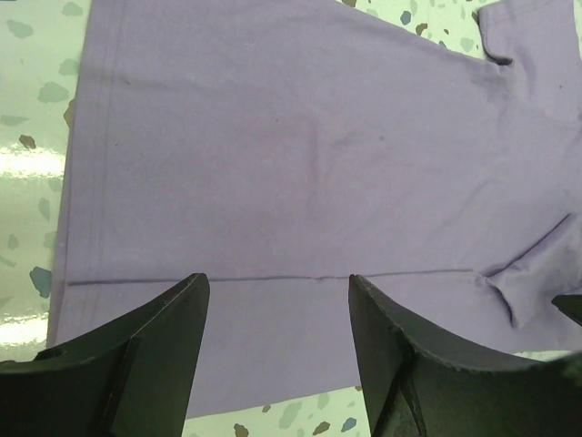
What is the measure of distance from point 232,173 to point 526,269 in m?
0.404

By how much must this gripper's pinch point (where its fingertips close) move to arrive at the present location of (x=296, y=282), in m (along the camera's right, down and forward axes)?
(0.008, 0.031, 0.171)

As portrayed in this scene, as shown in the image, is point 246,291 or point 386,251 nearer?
point 246,291

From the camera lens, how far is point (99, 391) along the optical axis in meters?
0.064

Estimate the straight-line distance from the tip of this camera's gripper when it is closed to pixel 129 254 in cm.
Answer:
15.9

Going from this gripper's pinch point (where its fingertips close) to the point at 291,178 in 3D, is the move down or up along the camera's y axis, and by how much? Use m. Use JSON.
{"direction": "up", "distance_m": 0.062}

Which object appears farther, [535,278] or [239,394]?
[535,278]

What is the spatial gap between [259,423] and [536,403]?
31.9 cm

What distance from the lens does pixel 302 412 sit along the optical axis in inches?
12.99

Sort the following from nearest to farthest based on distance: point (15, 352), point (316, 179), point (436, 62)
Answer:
point (15, 352) < point (316, 179) < point (436, 62)

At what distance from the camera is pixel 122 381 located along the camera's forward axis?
73 mm

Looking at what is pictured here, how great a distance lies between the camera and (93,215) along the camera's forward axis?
247 millimetres

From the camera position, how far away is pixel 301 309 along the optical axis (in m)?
0.323

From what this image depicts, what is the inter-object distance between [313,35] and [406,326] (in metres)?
0.295

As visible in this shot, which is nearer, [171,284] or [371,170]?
[171,284]

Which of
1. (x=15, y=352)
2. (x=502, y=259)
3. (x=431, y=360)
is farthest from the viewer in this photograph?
(x=502, y=259)

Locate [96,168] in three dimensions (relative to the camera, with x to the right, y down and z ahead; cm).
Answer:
(-14.0, -3.7, 24.6)

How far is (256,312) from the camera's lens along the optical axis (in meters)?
0.304

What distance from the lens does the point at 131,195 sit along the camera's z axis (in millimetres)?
257

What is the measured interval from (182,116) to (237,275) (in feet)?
0.435

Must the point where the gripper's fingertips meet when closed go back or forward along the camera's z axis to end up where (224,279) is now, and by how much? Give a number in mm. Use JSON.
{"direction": "forward", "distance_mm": 142}

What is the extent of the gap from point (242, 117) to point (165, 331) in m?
0.224

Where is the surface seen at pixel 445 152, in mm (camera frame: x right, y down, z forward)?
(164, -76, 390)

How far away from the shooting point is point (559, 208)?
1.617 feet

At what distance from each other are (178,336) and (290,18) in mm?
288

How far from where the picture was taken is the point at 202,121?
0.906 feet

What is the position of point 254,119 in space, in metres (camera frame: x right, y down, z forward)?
(-0.036, -0.084, 0.294)
